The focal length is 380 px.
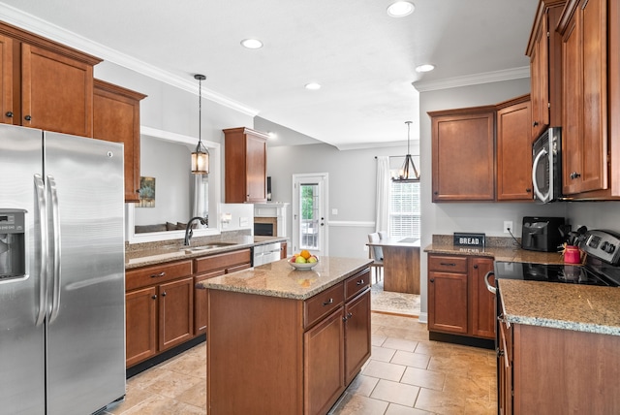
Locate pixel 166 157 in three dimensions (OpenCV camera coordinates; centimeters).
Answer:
(-186, -64, 490)

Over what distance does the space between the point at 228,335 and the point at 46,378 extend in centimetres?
103

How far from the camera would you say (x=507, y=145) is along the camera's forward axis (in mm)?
3504

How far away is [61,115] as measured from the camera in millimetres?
2441

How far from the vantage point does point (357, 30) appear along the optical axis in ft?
9.64

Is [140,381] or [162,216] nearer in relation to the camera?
[140,381]

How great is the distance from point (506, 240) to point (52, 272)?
3864 mm

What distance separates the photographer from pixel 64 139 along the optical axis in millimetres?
2207

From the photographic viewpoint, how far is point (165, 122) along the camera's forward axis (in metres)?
3.91

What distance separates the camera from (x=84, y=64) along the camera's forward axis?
8.45ft

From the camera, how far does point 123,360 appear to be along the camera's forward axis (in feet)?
8.41

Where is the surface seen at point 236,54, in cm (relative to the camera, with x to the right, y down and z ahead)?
(-66, -137, 341)

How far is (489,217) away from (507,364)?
273 cm

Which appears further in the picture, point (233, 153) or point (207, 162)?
point (233, 153)

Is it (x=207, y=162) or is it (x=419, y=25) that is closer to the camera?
(x=419, y=25)

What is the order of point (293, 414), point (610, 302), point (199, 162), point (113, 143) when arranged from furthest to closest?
point (199, 162)
point (113, 143)
point (293, 414)
point (610, 302)

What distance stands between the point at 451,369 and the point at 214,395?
1.93m

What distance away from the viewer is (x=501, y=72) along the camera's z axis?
3846mm

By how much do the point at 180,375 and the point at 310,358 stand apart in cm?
154

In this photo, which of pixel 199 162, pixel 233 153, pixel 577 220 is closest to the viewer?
pixel 577 220

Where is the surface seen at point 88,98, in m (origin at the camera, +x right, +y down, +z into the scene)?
(-1.51, -0.74, 2.60)

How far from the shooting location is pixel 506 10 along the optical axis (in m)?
2.65

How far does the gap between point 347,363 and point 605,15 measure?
2198 millimetres
